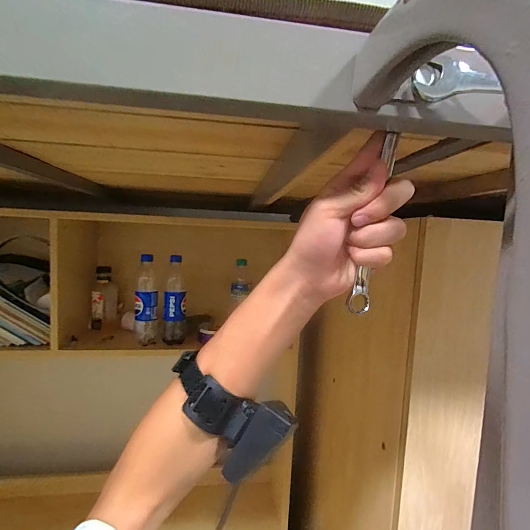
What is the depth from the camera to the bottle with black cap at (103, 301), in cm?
93.5
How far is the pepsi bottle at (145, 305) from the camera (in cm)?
83.2
